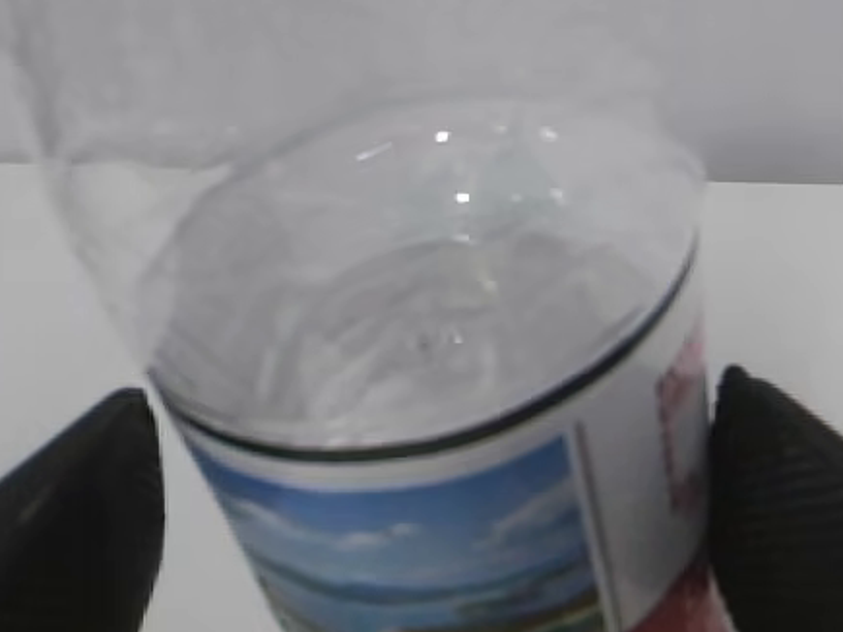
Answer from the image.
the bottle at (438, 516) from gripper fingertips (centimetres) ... 3.5
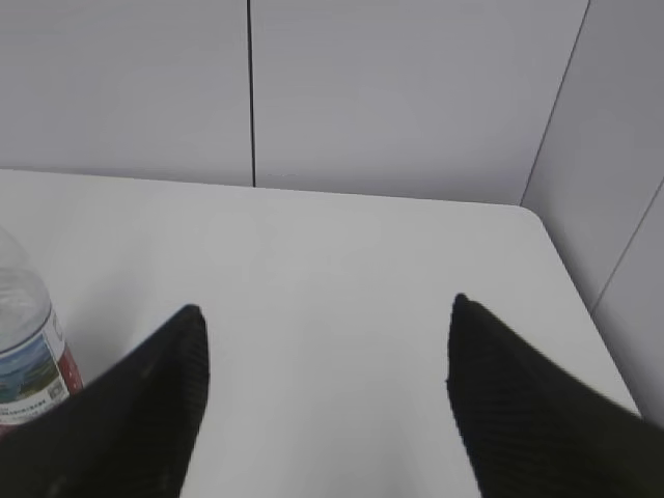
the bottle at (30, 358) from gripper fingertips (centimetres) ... 27.9
